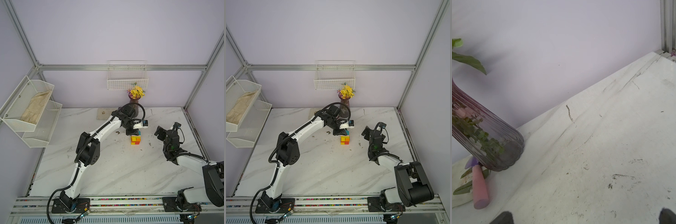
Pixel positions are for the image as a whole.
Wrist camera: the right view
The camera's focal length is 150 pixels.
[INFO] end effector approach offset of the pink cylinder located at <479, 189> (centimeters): 17
